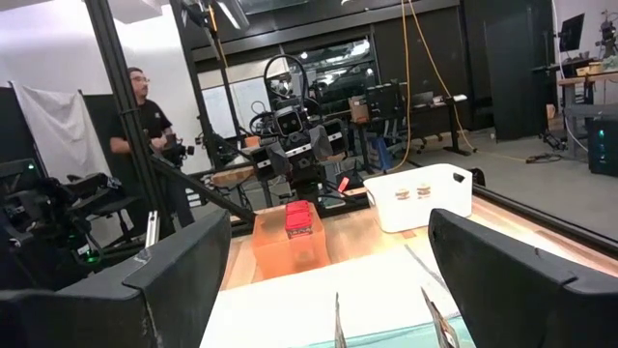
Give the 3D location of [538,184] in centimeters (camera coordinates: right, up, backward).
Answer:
(208.7, -11.6, -282.6)

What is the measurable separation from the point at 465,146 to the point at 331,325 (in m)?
4.784

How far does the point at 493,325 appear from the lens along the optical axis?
78 mm

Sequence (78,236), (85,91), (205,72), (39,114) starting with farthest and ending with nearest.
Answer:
(205,72) > (85,91) > (39,114) > (78,236)

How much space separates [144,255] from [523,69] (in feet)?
16.018

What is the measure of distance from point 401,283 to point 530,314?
1.310 feet

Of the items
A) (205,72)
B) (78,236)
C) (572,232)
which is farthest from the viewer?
(205,72)

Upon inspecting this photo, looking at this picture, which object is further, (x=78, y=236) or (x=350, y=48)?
(x=350, y=48)

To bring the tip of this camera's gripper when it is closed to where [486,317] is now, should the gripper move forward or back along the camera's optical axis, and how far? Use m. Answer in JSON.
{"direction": "back", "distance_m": 0.028}

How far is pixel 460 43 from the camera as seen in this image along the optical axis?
4.257 meters

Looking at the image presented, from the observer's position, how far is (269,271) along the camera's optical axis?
528 mm

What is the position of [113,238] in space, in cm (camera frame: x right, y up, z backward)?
(-196.0, -67.5, -315.6)

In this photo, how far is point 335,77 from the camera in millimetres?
4262

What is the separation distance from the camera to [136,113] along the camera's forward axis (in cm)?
70.9

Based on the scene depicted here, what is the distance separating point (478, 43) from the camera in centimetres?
422.2

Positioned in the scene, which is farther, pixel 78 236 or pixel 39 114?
pixel 39 114

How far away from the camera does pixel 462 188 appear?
60.4cm

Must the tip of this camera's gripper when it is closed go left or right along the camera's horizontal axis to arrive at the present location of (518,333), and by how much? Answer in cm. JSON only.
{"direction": "right", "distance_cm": 3.7}

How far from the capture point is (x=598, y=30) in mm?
3321

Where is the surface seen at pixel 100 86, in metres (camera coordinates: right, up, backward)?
(-2.064, 0.845, -3.117)

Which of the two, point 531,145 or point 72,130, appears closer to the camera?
point 72,130

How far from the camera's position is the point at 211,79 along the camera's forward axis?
3529 millimetres

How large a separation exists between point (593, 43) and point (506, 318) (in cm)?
469.3

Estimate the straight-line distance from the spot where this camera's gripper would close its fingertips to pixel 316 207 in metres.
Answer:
0.648

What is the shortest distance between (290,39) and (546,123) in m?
3.475

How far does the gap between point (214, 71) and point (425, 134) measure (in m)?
2.884

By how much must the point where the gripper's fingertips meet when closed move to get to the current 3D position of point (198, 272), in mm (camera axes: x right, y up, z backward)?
(-38, -7, 30)
